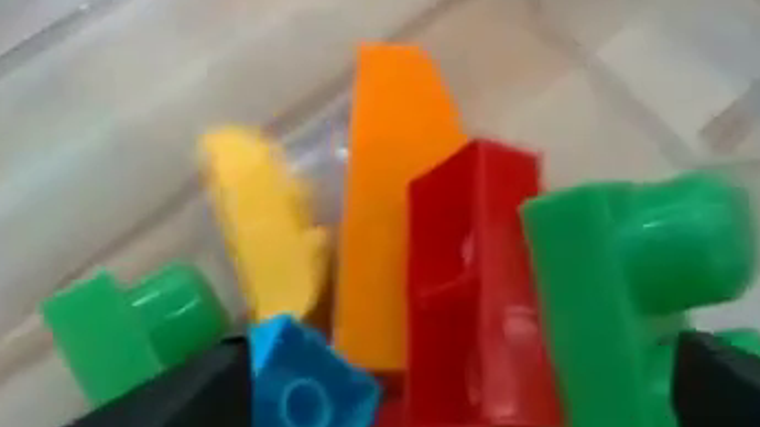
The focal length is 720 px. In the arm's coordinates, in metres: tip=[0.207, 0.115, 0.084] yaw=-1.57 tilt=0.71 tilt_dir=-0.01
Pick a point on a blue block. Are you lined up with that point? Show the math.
Blue block: pixel (316, 395)
Going straight down, the gripper lands at: (448, 407)
Error right in the picture: about -0.029 m
Error up in the picture: about 0.002 m
Picture right, in the arm's axes = (cos(yaw), sin(yaw)) = (cos(-1.57), sin(-1.57)) = (0.001, -1.000)
Picture up, in the arm's axes = (-sin(yaw), cos(yaw)) = (1.000, 0.001)
Move = error right * picture right + error up * picture up = -0.029 * (0.001, -1.000) + 0.002 * (1.000, 0.001) = (0.002, 0.029) m
New position = tip + move = (0.207, 0.115) + (0.002, 0.029) = (0.209, 0.144) m
Distance to move = sqrt(0.002^2 + 0.029^2) = 0.029 m
Lined up (within 0.02 m)? 0.029 >= 0.02, so no
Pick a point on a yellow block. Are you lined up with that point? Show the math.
Yellow block: pixel (276, 241)
Going straight down, the gripper lands at: (448, 407)
Error right in the picture: about -0.043 m
Error up in the picture: about 0.044 m
Picture right, in the arm's axes = (cos(yaw), sin(yaw)) = (cos(-1.57), sin(-1.57)) = (0.001, -1.000)
Picture up, in the arm's axes = (-sin(yaw), cos(yaw)) = (1.000, 0.001)
Move = error right * picture right + error up * picture up = -0.043 * (0.001, -1.000) + 0.044 * (1.000, 0.001) = (0.044, 0.043) m
New position = tip + move = (0.207, 0.115) + (0.044, 0.043) = (0.251, 0.158) m
Distance to move = sqrt(0.044^2 + 0.043^2) = 0.062 m
Lined up (within 0.02 m)? 0.062 >= 0.02, so no
